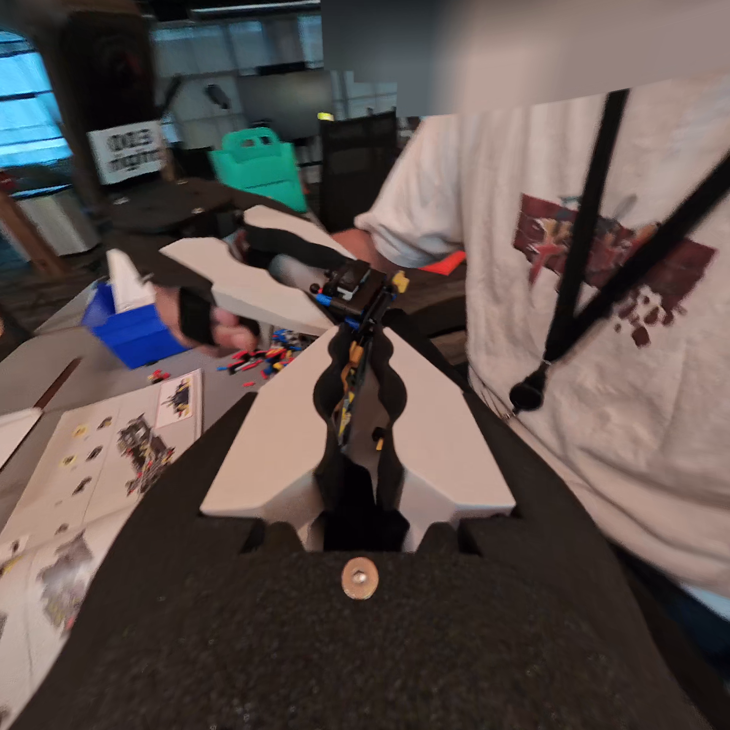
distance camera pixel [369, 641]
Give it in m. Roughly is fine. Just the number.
0.04
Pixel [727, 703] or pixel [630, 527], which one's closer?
pixel [727, 703]
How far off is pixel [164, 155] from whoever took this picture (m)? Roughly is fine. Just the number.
0.19
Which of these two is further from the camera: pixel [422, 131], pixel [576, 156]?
pixel [422, 131]
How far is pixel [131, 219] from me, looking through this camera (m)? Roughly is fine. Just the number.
0.17
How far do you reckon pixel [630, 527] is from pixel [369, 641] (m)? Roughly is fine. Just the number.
0.36
